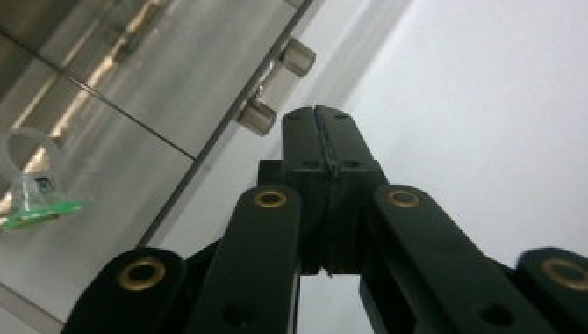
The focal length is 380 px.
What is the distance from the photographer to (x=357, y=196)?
85mm

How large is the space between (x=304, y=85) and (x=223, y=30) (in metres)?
0.047

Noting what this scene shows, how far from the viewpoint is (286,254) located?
6.3cm

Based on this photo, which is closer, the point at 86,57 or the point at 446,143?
the point at 86,57

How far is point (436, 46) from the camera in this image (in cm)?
18.0

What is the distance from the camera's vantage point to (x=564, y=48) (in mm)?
182

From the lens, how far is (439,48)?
18.0 centimetres

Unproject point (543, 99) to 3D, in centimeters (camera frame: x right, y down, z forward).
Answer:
(11.7, -3.2, 17.8)

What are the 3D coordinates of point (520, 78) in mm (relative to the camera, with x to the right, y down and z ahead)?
(107, -42, 179)

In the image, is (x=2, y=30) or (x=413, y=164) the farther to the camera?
(x=413, y=164)

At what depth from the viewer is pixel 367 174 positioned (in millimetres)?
85

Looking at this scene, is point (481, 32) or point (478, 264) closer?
point (478, 264)

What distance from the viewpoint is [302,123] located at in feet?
0.357

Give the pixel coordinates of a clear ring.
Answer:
(32, 180)

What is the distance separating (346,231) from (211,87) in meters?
0.112

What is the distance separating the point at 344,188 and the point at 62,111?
0.132 meters

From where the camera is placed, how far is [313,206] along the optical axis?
8.6cm

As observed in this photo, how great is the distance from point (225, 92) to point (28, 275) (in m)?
0.115

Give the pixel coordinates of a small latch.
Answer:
[276,88]
